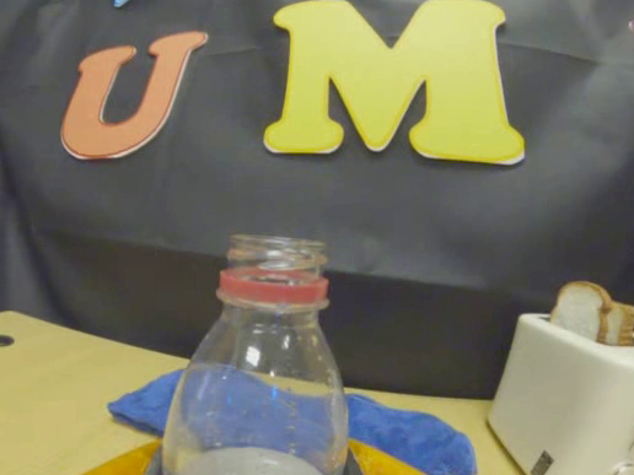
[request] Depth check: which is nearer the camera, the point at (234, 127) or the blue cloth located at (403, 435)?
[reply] The blue cloth located at (403, 435).
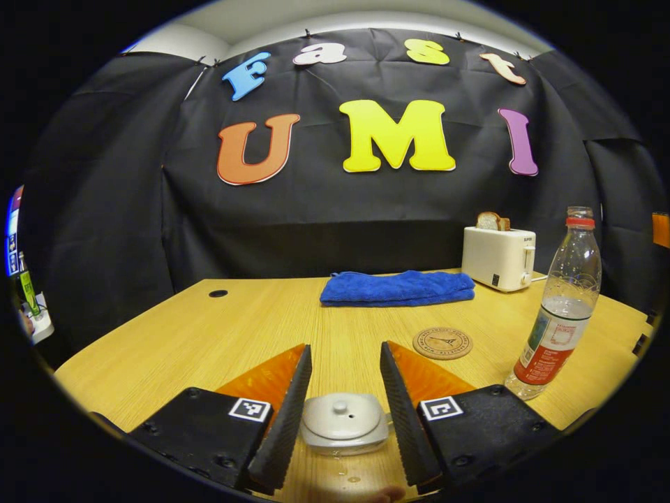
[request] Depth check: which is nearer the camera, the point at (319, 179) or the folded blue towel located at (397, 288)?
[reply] The folded blue towel located at (397, 288).
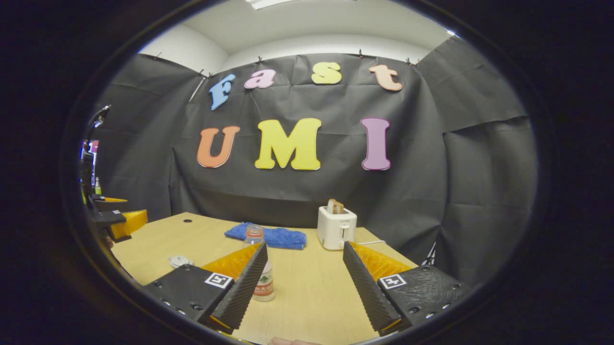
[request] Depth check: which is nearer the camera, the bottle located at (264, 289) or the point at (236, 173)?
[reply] The bottle located at (264, 289).
